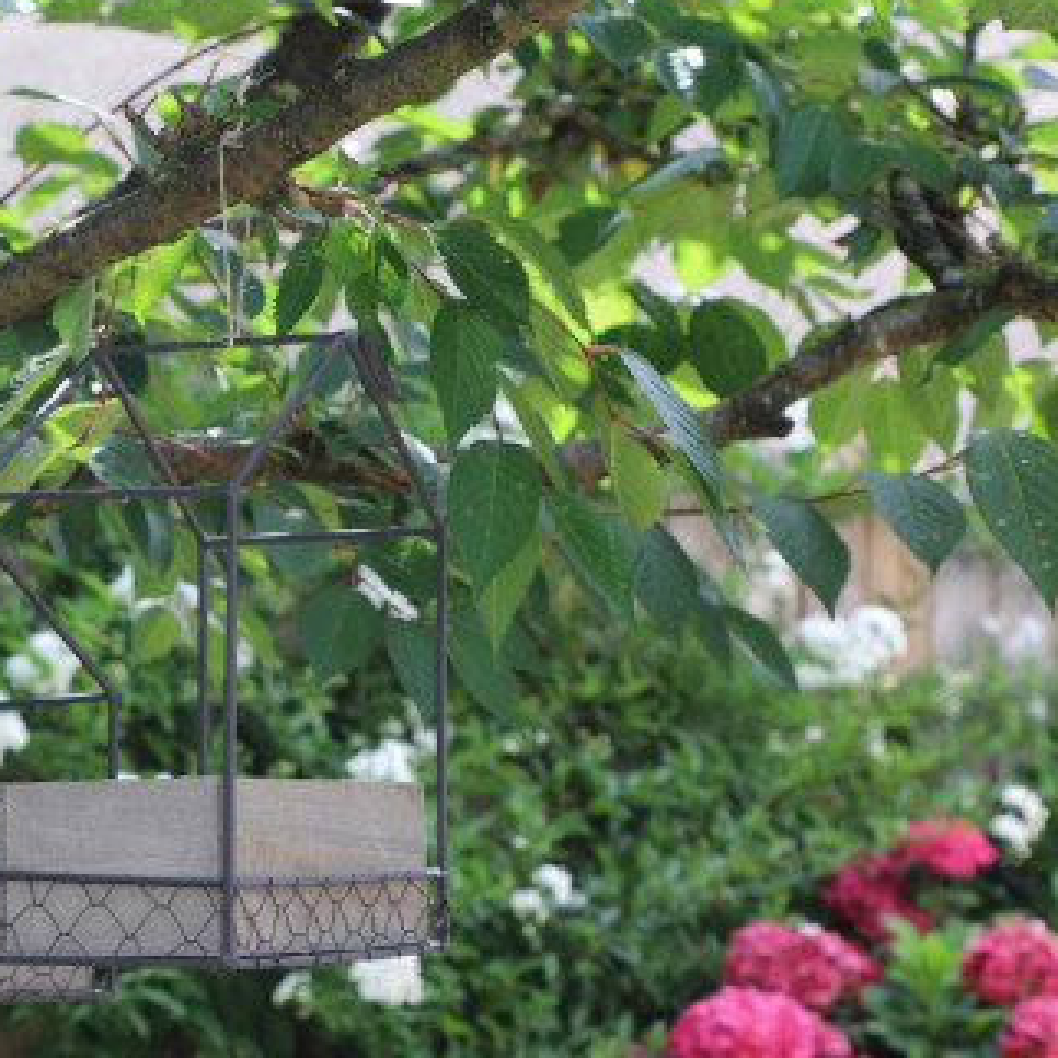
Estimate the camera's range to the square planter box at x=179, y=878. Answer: 1.71 meters
